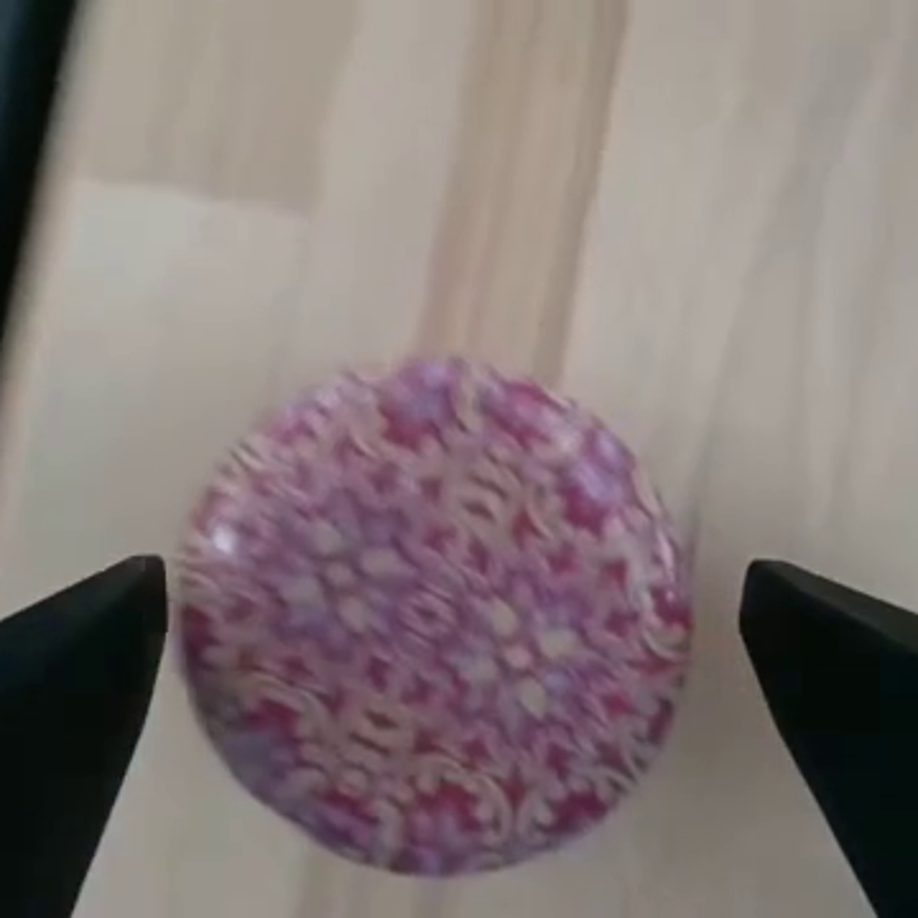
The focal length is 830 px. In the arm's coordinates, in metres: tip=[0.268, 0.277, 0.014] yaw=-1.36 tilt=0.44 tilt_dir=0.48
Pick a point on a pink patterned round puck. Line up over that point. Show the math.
Pink patterned round puck: at (432, 597)
Going straight down, the gripper lands at: (466, 593)
Offset right in the picture ≈ -0.003 m
Offset up in the picture ≈ 0.002 m
Picture right, in the arm's axes = (cos(yaw), sin(yaw)) = (cos(-1.36), sin(-1.36)) = (0.209, -0.978)
Picture up, in the arm's axes = (-sin(yaw), cos(yaw)) = (0.978, 0.209)
Move = offset right × picture right + offset up × picture up = -0.003 × (0.209, -0.978) + 0.002 × (0.978, 0.209) = (0.001, 0.003) m
Goal = tip + move = (0.268, 0.277) + (0.001, 0.003) = (0.269, 0.280) m
Length of the move = √(0.001² + 0.003²) = 0.003 m
Lined up already (within 0.02 m)? 0.003 < 0.02, so yes
